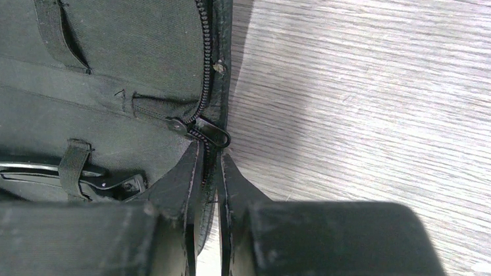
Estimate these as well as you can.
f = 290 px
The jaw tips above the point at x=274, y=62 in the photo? no
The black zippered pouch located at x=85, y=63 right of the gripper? no
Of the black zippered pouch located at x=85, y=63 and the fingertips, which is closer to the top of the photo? the black zippered pouch located at x=85, y=63
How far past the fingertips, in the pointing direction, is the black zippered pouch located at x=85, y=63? ~42 mm
